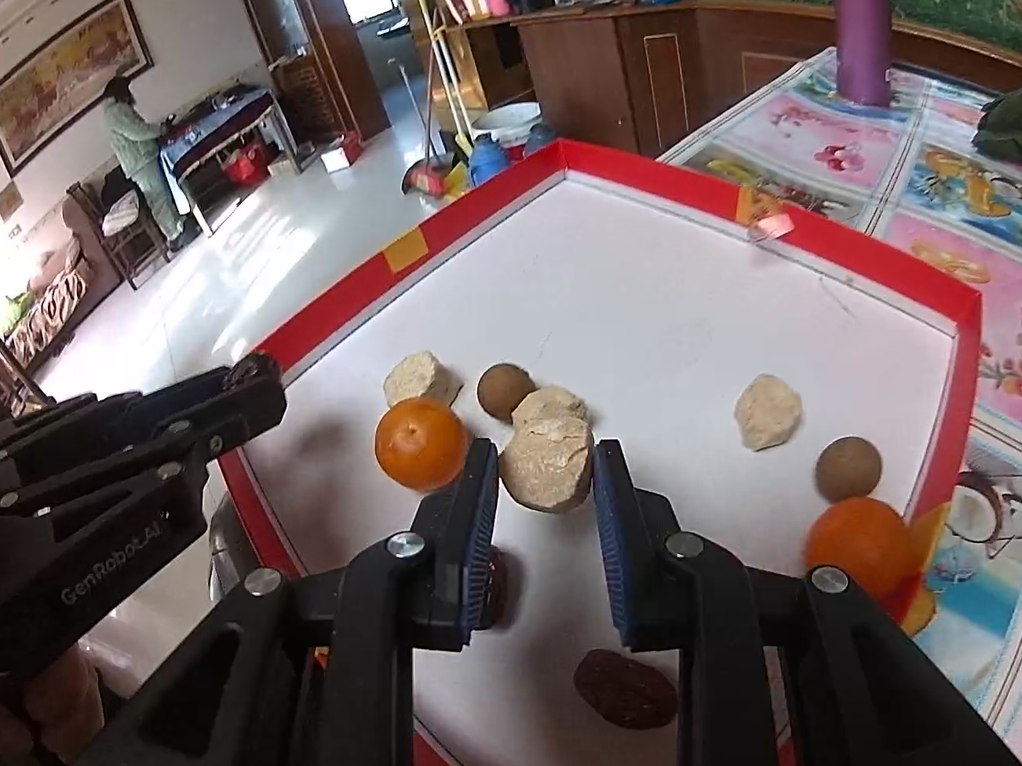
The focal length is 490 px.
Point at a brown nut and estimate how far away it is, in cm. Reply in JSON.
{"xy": [504, 386], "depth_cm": 17.0}
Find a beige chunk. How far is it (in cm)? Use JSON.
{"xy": [770, 407], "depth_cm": 15.0}
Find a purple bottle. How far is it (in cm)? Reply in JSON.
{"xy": [857, 82], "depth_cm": 36.4}
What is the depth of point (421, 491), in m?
0.157
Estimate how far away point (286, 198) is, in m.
2.781
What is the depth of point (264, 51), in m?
3.505
